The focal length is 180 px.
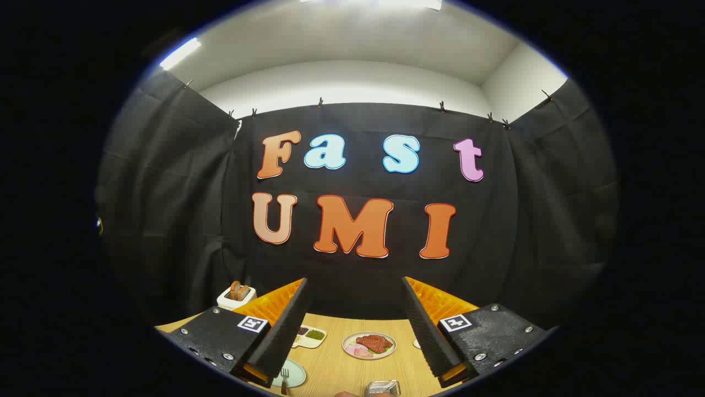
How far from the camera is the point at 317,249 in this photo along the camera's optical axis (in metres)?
0.85

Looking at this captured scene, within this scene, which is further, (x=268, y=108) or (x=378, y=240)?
(x=268, y=108)

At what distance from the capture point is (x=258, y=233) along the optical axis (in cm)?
91.3

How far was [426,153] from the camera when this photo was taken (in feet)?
2.72

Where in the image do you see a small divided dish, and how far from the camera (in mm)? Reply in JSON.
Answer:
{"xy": [309, 335], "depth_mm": 532}

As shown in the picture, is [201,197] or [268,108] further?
[268,108]

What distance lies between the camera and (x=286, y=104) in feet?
3.36

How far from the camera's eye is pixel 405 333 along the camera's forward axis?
0.58 metres

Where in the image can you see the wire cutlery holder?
(383,387)

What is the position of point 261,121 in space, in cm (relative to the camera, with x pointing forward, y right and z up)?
(99.9, -66.9, 67.7)

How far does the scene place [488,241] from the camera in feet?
2.43

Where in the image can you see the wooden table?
[330, 369]

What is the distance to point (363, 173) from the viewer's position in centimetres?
85.7

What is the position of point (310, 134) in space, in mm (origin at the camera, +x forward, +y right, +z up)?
(928, -263, 461)

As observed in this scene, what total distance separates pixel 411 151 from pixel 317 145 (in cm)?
49.4

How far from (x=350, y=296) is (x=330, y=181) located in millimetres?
669

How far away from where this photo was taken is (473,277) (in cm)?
73.1

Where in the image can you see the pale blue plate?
(292, 374)

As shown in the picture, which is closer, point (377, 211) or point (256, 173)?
point (377, 211)

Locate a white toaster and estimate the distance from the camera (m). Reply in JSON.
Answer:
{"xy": [236, 296], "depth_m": 0.496}

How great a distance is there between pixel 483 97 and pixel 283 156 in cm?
153.4

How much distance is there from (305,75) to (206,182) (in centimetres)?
119.3
